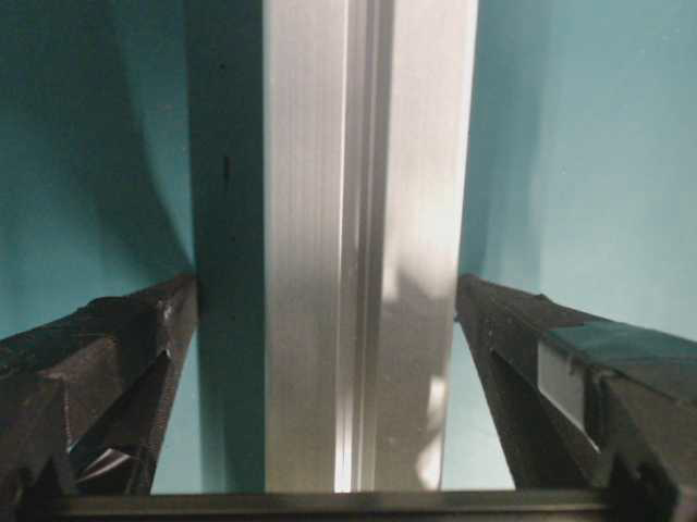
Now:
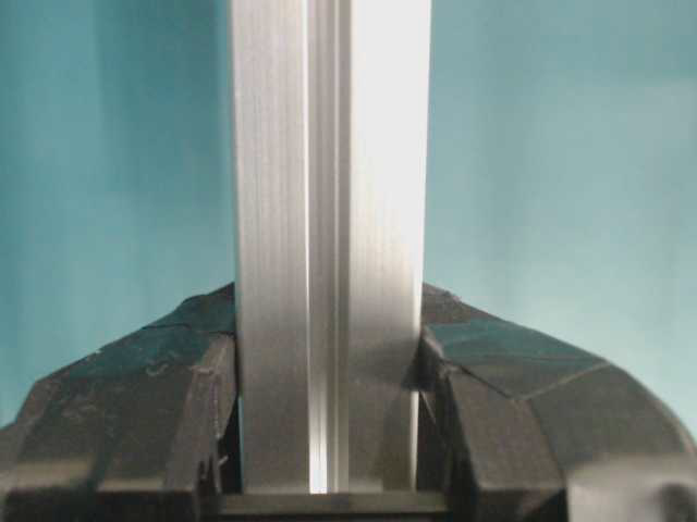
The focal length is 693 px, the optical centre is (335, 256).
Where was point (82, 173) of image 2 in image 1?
out of view
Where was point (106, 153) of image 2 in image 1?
out of view
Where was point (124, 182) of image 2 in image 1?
out of view
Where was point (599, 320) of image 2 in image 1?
out of view
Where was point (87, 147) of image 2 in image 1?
out of view
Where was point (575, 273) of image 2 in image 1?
out of view
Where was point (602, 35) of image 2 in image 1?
out of view
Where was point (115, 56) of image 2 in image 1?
out of view
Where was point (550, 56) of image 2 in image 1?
out of view
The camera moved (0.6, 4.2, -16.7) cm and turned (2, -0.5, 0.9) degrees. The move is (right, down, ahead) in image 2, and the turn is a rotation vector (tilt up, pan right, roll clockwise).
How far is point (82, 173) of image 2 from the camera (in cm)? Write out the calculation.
Same point in image 1: out of view, so can't triangulate
Depth by eye ≈ 31.1 cm
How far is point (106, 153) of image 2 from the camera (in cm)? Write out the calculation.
Same point in image 1: out of view, so can't triangulate
Depth by eye ≈ 30.9 cm
